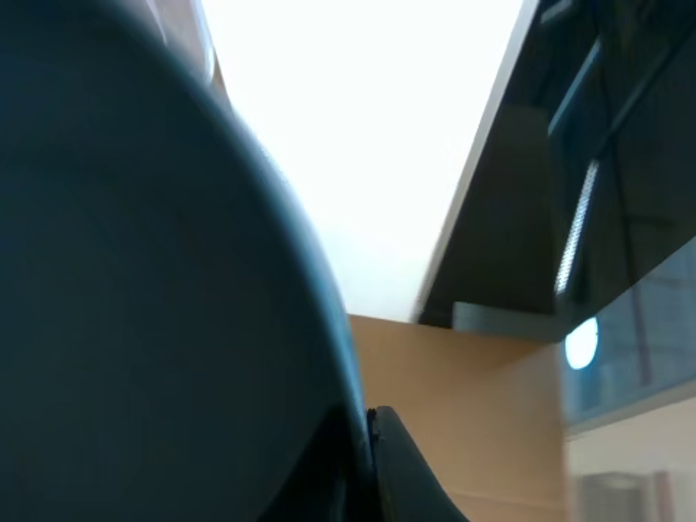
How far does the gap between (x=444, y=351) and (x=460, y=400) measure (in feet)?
0.45

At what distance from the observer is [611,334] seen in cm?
211.1

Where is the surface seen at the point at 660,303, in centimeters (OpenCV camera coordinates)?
(129.0, 17.7, 191.2)

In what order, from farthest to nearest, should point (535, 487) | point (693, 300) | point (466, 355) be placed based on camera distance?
1. point (693, 300)
2. point (466, 355)
3. point (535, 487)

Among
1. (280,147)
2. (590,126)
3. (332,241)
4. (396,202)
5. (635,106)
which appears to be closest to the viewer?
(280,147)

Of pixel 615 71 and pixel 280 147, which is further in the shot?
pixel 615 71

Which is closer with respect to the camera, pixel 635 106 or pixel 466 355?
pixel 466 355

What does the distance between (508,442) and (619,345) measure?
3.859 ft

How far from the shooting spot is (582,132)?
2.33 meters

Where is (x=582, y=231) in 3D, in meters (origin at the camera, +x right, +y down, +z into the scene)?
(1.173, -0.149, 2.337)

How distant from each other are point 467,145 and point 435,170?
7.3 cm

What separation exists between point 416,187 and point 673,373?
1.67 metres

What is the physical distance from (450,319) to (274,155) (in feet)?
2.58

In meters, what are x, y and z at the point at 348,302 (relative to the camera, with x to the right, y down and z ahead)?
(0.002, 0.110, 1.257)

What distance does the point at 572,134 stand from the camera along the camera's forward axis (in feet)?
7.68

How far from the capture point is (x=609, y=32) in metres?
2.20

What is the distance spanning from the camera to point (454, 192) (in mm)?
793

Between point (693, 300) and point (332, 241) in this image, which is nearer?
point (332, 241)

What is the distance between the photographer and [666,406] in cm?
179.0

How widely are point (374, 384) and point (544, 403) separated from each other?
459 mm

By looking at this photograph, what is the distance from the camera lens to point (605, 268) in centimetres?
221.2

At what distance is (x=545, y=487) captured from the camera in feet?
3.76

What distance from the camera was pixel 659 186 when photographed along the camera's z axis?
6.531 feet
